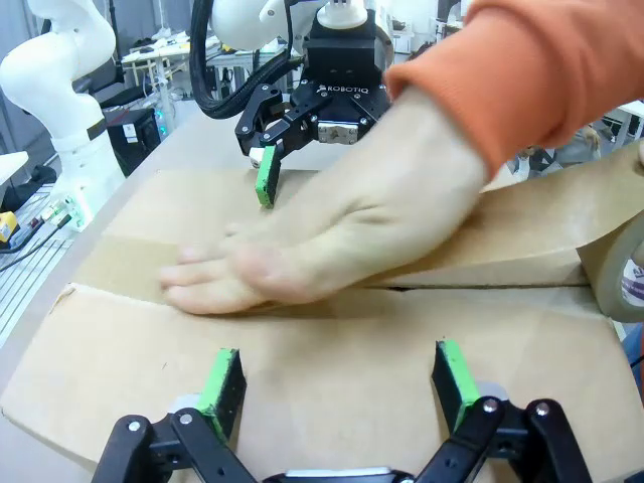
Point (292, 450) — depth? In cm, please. About 12.2 centimeters.
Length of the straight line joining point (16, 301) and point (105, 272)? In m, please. Approximately 0.491 meters.
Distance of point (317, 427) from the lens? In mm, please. 130 millimeters, roughly.
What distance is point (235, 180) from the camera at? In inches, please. Its depth is about 11.6 inches.
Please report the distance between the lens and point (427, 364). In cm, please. It's about 15.1 centimeters away.
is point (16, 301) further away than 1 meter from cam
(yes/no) No
